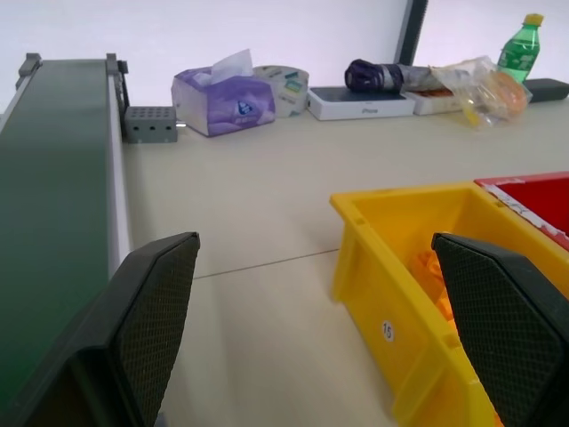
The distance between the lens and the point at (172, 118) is 45.0 cm.
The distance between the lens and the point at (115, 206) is 22.1 cm.
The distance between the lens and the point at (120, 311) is 6.0 cm.
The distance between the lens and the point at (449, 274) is 9.4 cm.
